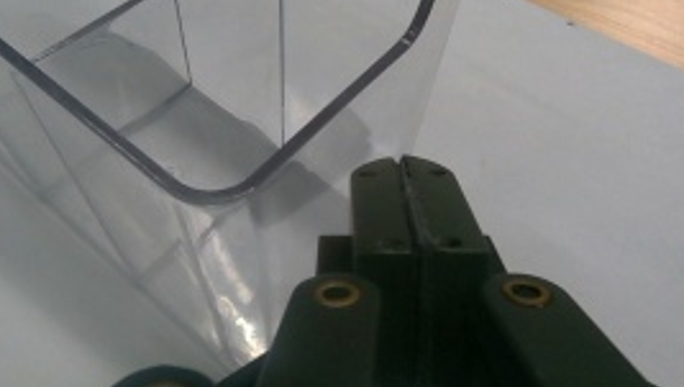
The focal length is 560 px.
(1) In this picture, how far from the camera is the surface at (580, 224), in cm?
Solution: 17.2 centimeters
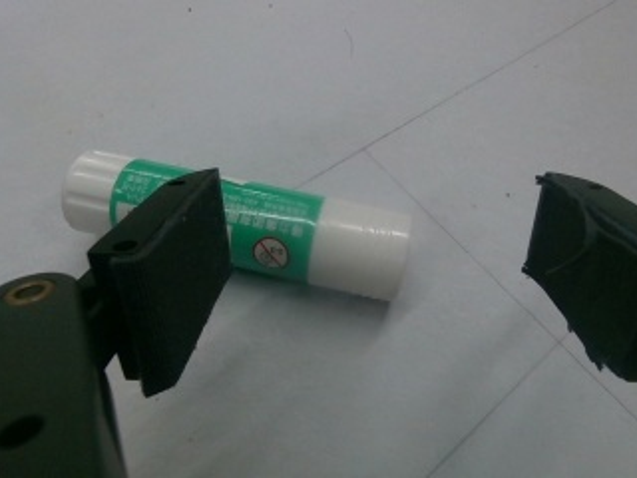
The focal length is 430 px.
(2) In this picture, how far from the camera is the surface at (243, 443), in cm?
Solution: 11.3 centimeters
